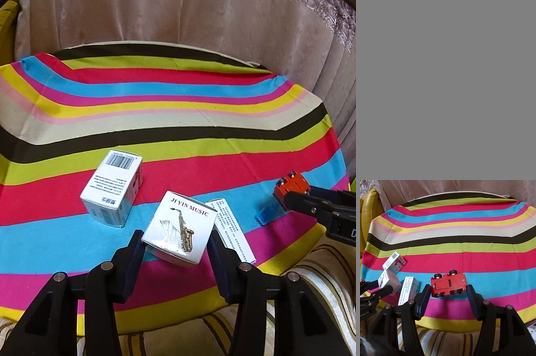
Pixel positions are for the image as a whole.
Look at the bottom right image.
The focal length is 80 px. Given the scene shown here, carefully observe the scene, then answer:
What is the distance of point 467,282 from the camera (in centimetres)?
17.8

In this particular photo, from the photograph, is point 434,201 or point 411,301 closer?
point 411,301

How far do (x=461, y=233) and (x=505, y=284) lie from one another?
225mm

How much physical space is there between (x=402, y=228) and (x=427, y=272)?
35.4cm

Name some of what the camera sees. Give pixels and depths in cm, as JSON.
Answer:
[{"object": "red toy car", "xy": [449, 285], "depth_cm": 11.6}]

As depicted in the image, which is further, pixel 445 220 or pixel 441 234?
pixel 445 220

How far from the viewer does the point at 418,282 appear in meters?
0.188

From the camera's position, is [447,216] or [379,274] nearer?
[379,274]

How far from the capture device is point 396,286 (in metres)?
0.154

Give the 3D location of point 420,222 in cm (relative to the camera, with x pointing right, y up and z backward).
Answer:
(-15.4, 25.4, -40.5)

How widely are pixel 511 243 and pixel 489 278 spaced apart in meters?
0.177

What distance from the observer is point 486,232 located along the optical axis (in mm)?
272

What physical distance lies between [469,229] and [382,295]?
1.131ft

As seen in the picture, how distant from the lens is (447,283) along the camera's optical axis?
0.388 ft

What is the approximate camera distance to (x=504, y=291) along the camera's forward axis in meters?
0.148

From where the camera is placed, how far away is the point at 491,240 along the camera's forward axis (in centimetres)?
24.3

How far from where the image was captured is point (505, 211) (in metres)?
0.299

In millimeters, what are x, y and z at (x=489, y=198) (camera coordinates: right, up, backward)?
(242, 396, -308)
